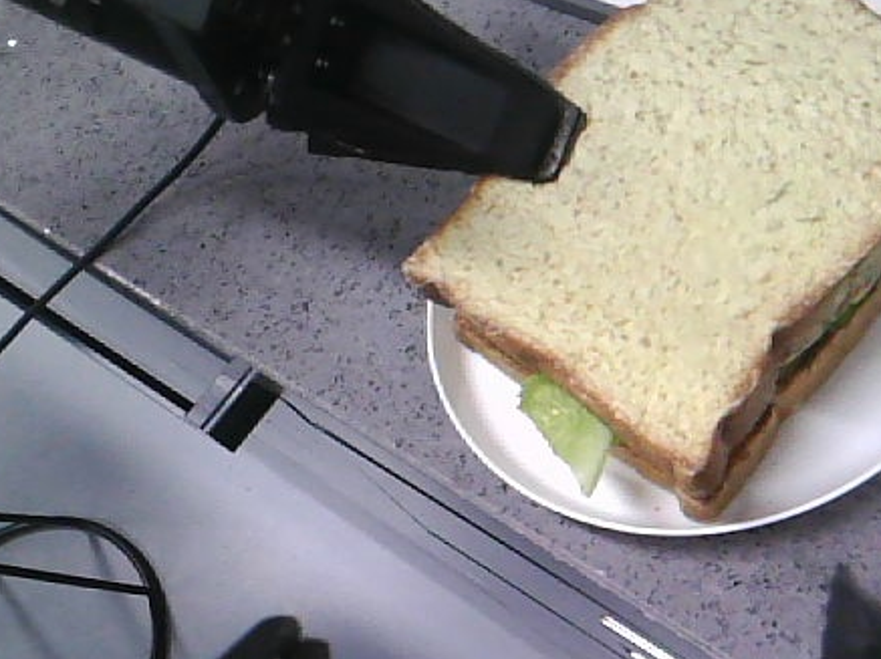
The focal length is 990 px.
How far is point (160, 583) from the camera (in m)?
1.453
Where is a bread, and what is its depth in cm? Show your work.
Position in the image: (726, 206)
Edges: (565, 384), (860, 3)
Size in the image = √((860 − 565)² + (384 − 3)²) = 482 px
Physical size ≈ 13.8 cm
Distance = focal length × physical size / size in the image = 990 × 13.8 / 482 = 28.3 cm
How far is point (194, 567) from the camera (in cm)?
144.5
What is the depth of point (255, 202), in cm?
42.4
